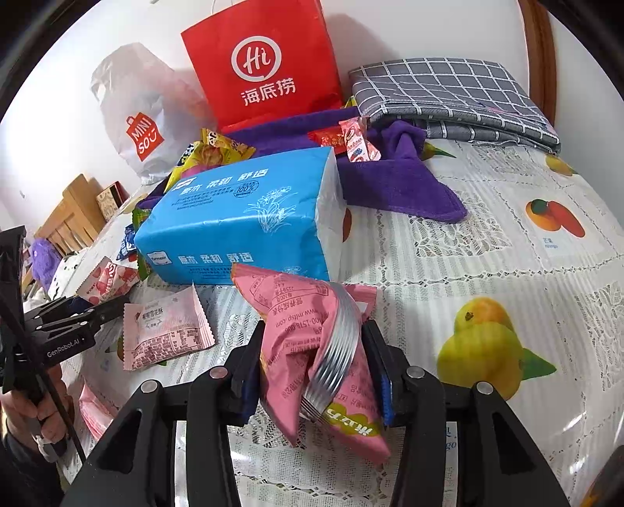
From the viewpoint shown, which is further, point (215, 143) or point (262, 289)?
point (215, 143)

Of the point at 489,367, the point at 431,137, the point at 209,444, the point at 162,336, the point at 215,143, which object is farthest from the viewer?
the point at 215,143

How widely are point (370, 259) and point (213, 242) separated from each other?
0.102 metres

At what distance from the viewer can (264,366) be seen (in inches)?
3.07

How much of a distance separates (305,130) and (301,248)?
28.9cm

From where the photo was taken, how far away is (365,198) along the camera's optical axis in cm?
19.0

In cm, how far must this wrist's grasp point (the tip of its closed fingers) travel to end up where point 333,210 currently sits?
7.5

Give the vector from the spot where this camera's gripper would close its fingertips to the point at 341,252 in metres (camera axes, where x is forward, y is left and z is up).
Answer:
(0.039, -0.016, 0.045)

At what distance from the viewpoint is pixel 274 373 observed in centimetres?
7.4

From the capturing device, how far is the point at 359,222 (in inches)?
7.25

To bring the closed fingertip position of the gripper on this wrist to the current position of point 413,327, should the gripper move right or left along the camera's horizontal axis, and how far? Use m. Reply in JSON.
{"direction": "right", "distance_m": 0.051}

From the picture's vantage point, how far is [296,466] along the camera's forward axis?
0.083 meters

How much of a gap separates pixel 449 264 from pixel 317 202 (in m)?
0.095

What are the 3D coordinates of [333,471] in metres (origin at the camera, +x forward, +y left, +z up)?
(0.079, -0.008, -0.093)

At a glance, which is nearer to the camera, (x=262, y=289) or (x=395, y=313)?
(x=262, y=289)

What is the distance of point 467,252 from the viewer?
14.3 centimetres

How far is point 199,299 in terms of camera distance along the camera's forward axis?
0.548 feet

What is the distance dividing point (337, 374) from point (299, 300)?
3.1 centimetres

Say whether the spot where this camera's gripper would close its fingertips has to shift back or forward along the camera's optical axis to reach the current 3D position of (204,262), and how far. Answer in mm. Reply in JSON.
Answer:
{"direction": "forward", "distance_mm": 25}

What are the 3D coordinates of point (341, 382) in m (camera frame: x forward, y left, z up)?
(0.072, -0.008, -0.038)

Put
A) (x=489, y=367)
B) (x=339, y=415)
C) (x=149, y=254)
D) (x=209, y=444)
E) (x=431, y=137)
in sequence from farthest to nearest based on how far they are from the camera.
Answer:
(x=431, y=137)
(x=149, y=254)
(x=489, y=367)
(x=339, y=415)
(x=209, y=444)

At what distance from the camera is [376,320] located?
5.06 inches

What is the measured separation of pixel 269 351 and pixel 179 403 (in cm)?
3.8

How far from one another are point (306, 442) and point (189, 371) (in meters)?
0.086

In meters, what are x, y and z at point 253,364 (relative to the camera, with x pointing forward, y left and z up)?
(0.078, 0.022, -0.035)

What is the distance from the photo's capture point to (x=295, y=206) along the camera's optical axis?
0.385 feet

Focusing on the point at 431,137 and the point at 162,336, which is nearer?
the point at 162,336
